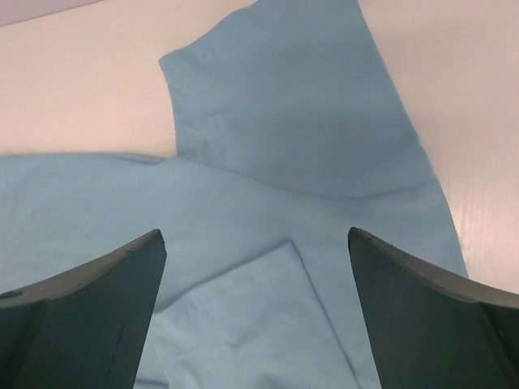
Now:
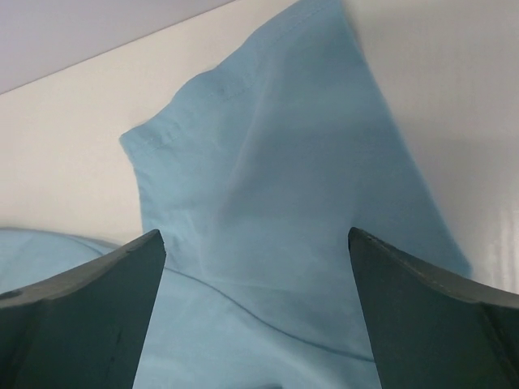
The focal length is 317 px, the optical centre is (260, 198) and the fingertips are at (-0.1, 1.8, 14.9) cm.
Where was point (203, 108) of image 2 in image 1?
[237, 36]
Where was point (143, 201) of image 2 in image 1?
[176, 111]
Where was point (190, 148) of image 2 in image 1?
[224, 67]
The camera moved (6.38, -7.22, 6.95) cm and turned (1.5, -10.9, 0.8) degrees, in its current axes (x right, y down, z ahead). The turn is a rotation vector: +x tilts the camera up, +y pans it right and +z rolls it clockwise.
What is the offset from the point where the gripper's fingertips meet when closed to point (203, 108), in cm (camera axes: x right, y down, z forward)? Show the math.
Same point in image 1: (237, 36)
Lens distortion: small
Corrected for the turn = (237, 36) rotated by (-1.5, 10.9, -0.8) degrees = (295, 46)
Parallax in x = 295 - 203 = 92 px
Pixels from centre = 295 - 260 = 35 px
Depth = (focal length · move right - pixels from centre · move ahead) / parallax = (317 · 6.38 - 35 · 6.95) / 92 = (2022.46 - 243.25) / 92 = 1779.21 / 92 = 19.3 cm
Right of the camera = (x - centre x) · depth / focal length = (203 - 260) · 19.3 / 317 = -3.5 cm
Down from the camera = (y - centre y) · depth / focal length = (108 - 198) · 19.3 / 317 = -5.5 cm
From the fingertips = (right, down, depth) - fingertips = (-3.5, -5.5, 19.3) - (-0.1, 1.8, 14.9) = (-3.4, -7.3, 4.4) cm
Between the fingers? no
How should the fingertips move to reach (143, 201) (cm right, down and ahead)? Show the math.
Same point in image 1: (176, 111)
Lens distortion: small
Corrected for the turn = (176, 111) rotated by (-1.5, 10.9, -0.8) degrees = (237, 123)
Parallax in x = 237 - 143 = 94 px
Pixels from centre = 237 - 260 = -23 px
Depth = (focal length · move right - pixels from centre · move ahead) / parallax = (317 · 6.38 - (-23) · 6.95) / 94 = (2022.46 - (-159.85)) / 94 = 2182.31 / 94 = 23.2 cm
Right of the camera = (x - centre x) · depth / focal length = (143 - 260) · 23.2 / 317 = -8.6 cm
Down from the camera = (y - centre y) · depth / focal length = (201 - 198) · 23.2 / 317 = 0.2 cm
From the fingertips = (right, down, depth) - fingertips = (-8.6, 0.2, 23.2) - (-0.1, 1.8, 14.9) = (-8.5, -1.6, 8.3) cm
Between the fingers? no
